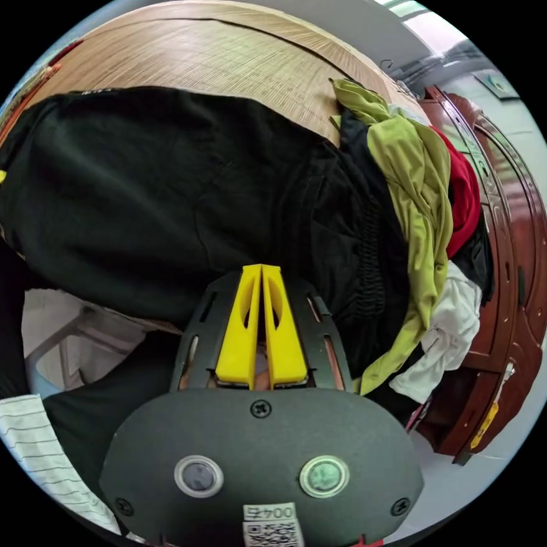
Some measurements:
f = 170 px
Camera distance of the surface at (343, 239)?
Estimated at 182 mm.

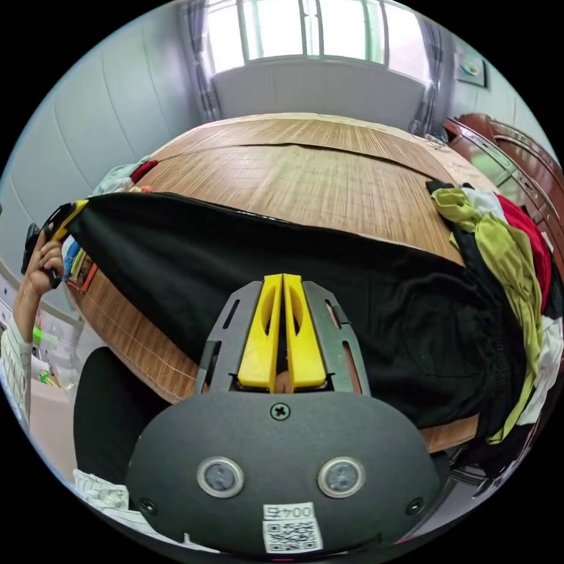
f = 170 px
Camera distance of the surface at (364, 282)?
Estimated at 225 mm.

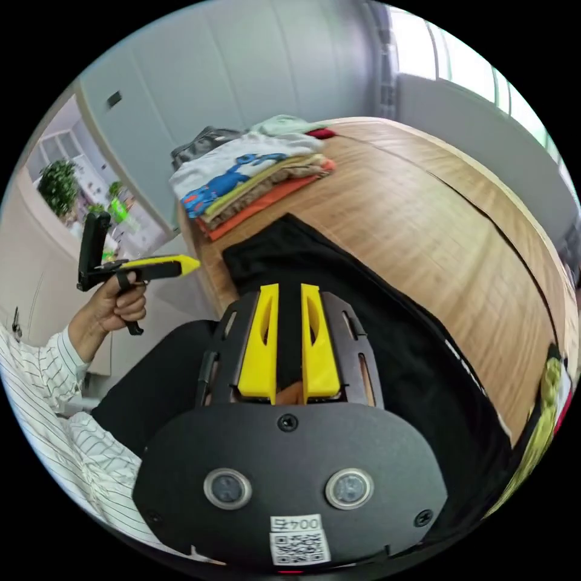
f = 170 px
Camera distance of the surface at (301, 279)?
Estimated at 277 mm.

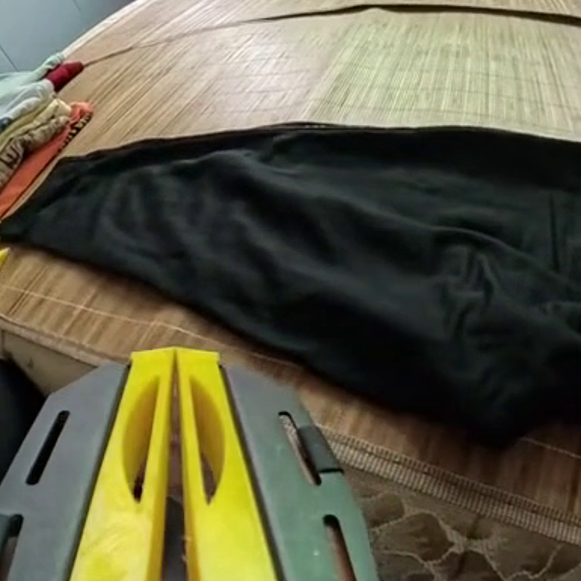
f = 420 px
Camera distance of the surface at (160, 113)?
Estimated at 600 mm.

